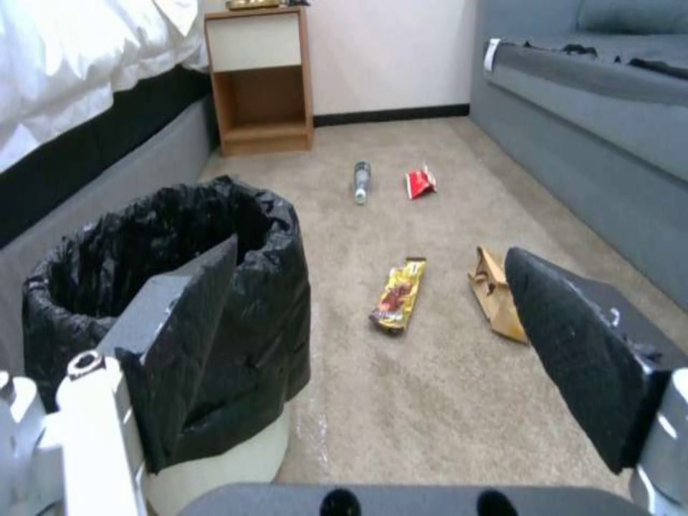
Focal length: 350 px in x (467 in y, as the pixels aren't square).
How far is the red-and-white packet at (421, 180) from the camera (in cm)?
108.5
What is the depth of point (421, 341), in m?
0.659
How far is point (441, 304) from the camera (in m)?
0.733
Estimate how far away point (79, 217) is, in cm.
76.0
